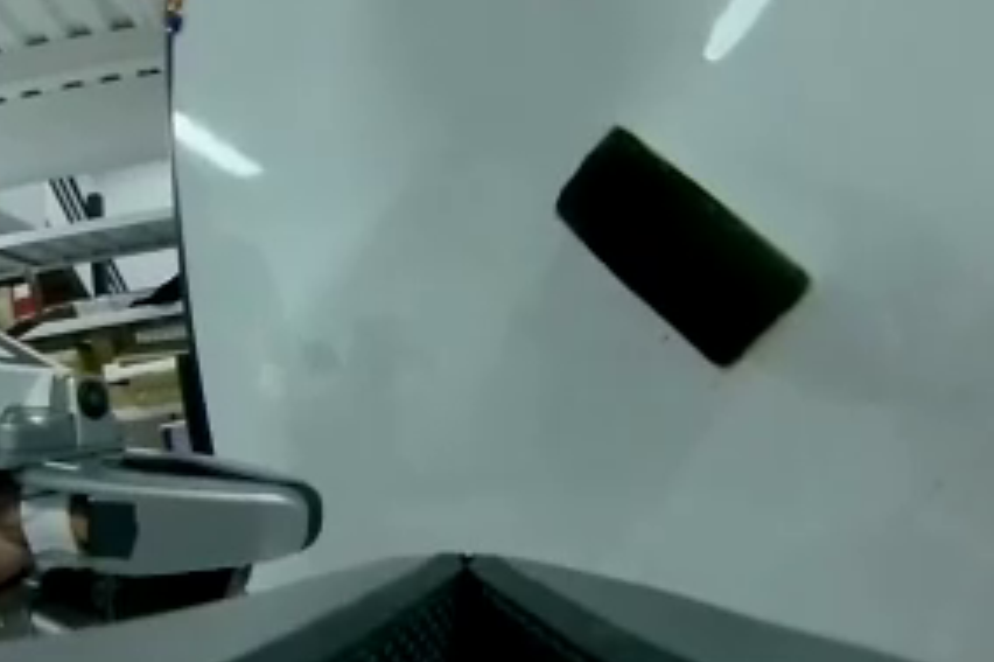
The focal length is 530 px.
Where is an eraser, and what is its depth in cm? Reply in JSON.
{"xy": [684, 243], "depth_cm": 24.4}
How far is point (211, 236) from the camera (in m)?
0.56
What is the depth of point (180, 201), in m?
0.62
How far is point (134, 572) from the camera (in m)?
0.16
